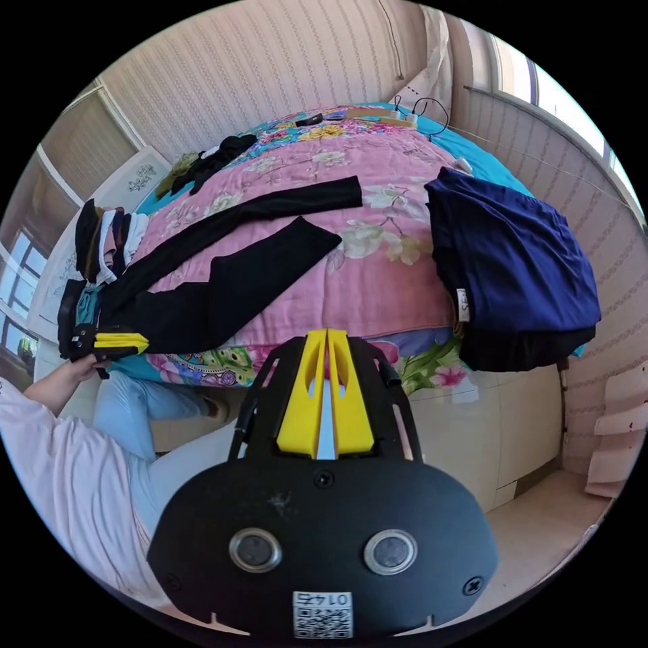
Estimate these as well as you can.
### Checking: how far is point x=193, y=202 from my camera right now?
about 48.1 centimetres

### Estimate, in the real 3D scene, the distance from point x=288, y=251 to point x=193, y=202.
about 57.8 centimetres

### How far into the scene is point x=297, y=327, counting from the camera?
about 23.6 centimetres

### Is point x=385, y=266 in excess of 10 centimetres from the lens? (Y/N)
Y

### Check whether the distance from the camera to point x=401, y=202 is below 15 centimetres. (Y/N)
N

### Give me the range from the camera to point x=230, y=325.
about 24.8 centimetres

